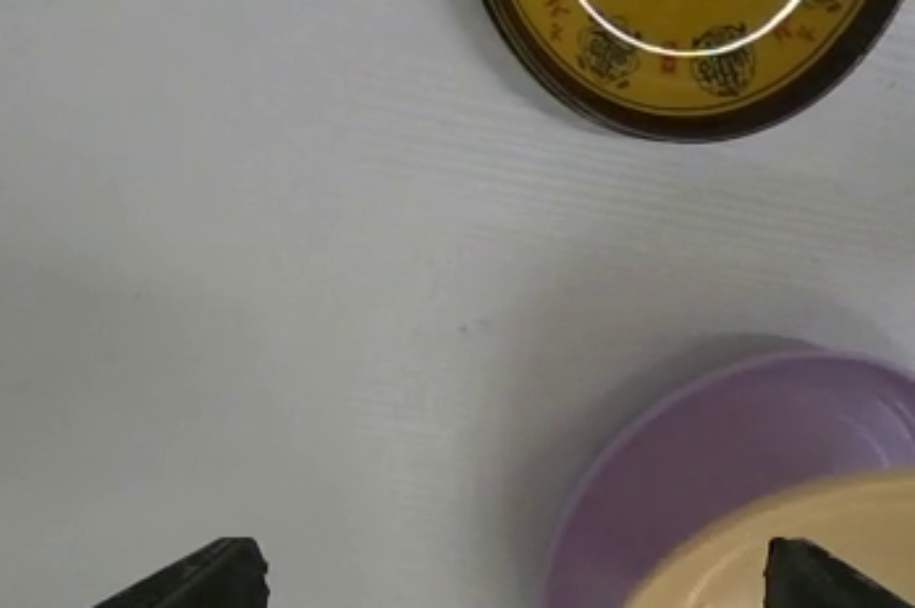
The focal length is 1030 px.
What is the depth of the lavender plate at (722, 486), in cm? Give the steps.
Physical span ≈ 17.2 cm
Edges: (543, 601), (913, 377)
Apparent span = √((913 − 543)² + (601 − 377)²) = 433 px
Distance = focal length × physical span / apparent span = 1030 × 17.2 / 433 = 40.9 cm
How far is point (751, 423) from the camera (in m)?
0.407
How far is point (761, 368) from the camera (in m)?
0.395
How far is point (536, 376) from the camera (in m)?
0.383
